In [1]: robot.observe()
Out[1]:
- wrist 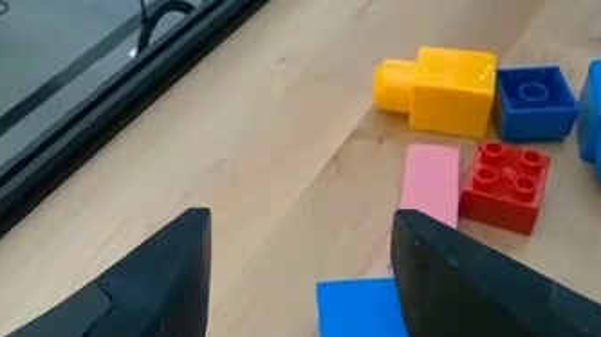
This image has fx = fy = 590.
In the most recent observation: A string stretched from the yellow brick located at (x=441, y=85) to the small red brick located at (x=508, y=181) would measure 5.6 centimetres.
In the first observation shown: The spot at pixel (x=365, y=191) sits 28.6 centimetres from the camera.
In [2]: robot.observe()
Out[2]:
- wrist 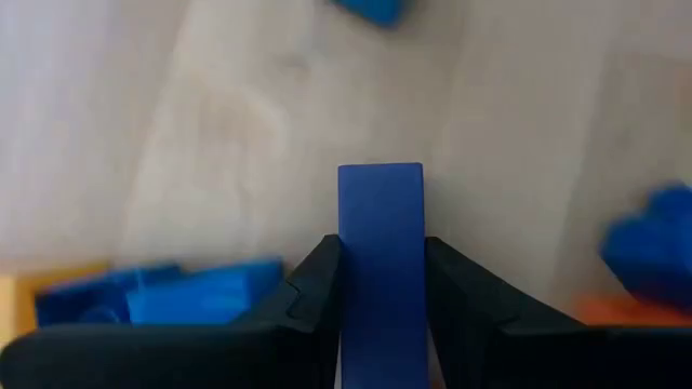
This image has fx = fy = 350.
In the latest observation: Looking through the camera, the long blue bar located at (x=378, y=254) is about 9.5 centimetres away.
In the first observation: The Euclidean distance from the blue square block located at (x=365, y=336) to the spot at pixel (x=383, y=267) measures 5.7 centimetres.
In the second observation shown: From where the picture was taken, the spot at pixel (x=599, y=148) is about 10.4 centimetres away.
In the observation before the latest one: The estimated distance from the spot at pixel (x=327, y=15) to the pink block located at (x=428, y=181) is 16.2 centimetres.
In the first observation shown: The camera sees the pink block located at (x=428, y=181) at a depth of 26.8 centimetres.
